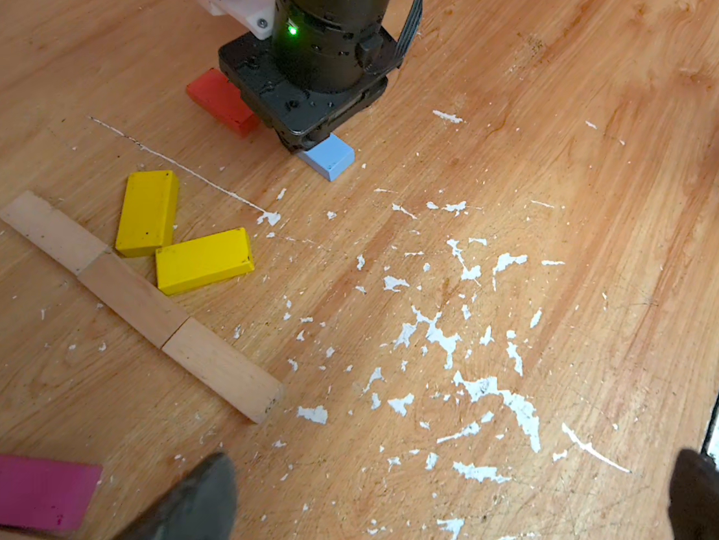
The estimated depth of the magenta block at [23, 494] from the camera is 28.7 centimeters.
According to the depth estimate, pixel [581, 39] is 41.6 centimeters from the camera.
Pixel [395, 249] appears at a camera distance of 33.9 centimeters.
